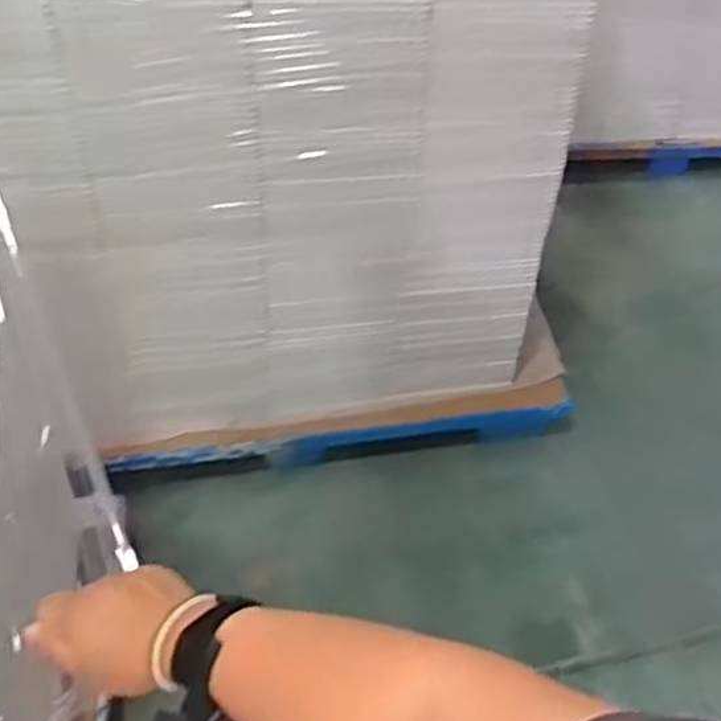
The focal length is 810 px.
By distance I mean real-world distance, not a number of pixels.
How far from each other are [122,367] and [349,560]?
0.644 m

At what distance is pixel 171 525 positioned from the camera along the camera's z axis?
1.858 meters

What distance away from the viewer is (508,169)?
1.473m

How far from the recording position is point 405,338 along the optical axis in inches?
69.51

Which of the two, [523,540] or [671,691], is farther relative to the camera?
[523,540]

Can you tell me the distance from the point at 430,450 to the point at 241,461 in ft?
1.332

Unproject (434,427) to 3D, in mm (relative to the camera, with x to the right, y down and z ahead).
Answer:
(169, 134, 1855)

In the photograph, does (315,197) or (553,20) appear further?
(315,197)

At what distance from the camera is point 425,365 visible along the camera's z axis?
71.20 inches

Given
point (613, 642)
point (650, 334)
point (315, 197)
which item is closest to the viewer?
point (315, 197)

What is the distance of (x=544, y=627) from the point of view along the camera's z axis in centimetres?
181.1

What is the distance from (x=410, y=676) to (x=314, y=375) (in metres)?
1.357

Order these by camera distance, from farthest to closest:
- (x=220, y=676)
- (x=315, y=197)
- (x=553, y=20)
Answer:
(x=315, y=197) > (x=553, y=20) > (x=220, y=676)

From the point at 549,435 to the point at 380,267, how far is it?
0.691 m

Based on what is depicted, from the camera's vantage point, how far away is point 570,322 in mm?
2289

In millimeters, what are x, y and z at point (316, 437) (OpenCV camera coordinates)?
(-87, 148, 1858)

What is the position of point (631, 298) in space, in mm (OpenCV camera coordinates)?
(767, -177, 2235)

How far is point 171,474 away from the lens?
1838 mm

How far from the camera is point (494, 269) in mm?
1666

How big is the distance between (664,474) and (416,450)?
31.12 inches

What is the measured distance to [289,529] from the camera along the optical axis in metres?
1.898

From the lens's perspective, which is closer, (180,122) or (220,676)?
(220,676)

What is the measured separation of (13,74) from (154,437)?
0.837 metres
